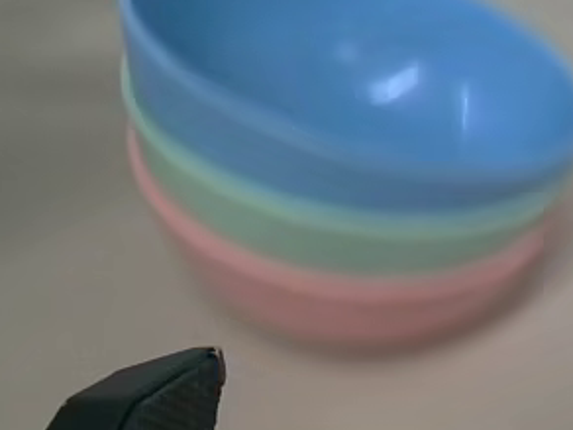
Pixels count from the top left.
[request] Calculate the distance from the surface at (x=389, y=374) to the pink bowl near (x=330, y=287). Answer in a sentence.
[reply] My estimate is 4.5 centimetres.
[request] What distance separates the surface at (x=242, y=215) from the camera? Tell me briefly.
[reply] Roughly 20.1 centimetres from the viewpoint.
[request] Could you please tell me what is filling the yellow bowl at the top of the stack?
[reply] The top bowl is blue and empty.
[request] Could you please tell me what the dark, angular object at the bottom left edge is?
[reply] It appears to be the tip of a gripper finger.
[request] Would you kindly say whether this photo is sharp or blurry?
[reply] It is rather blurry.
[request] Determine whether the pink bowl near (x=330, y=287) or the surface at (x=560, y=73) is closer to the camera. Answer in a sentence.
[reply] Pretty sure it's the pink bowl near (x=330, y=287).
